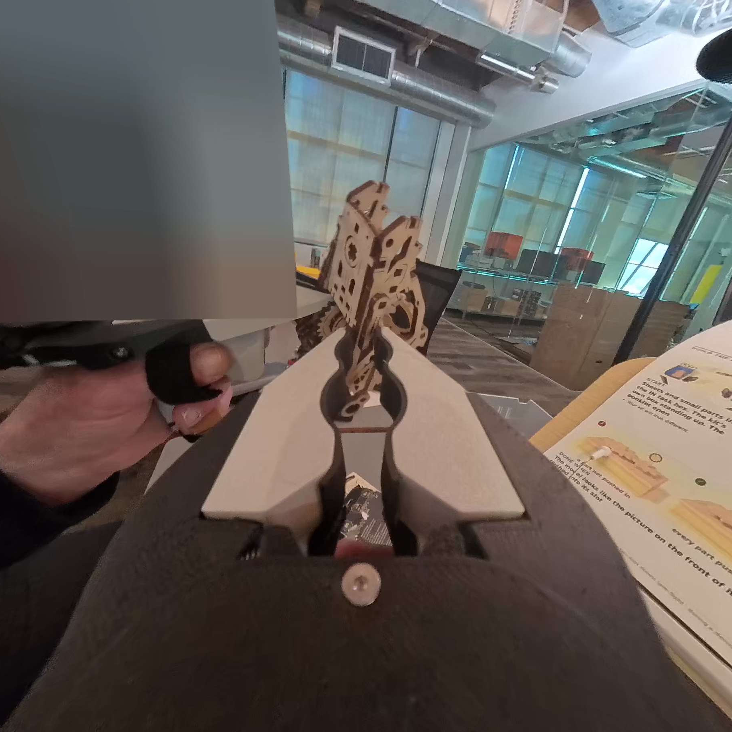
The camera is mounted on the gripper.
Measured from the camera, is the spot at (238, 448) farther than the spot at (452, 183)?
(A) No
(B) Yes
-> A
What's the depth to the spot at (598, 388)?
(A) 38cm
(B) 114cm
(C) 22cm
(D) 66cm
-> A
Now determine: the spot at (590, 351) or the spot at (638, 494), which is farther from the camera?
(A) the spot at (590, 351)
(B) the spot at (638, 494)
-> A
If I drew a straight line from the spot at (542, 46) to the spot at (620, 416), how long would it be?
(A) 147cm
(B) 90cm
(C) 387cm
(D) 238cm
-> C
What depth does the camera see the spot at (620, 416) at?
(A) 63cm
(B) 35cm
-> B
